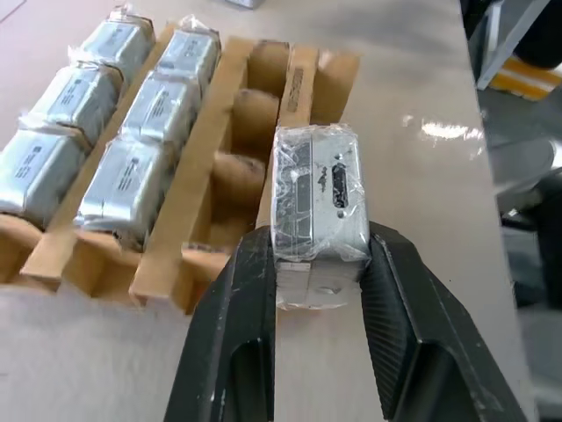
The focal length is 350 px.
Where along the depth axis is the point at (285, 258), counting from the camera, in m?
The depth is 0.082m.
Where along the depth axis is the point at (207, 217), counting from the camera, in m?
The depth is 0.171m.
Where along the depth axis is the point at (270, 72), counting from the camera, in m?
The depth is 0.216m.
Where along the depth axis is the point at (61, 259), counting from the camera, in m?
The depth is 0.137m.
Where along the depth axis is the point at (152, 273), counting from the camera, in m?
The depth is 0.139m.
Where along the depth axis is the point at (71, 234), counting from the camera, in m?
The depth is 0.143m.
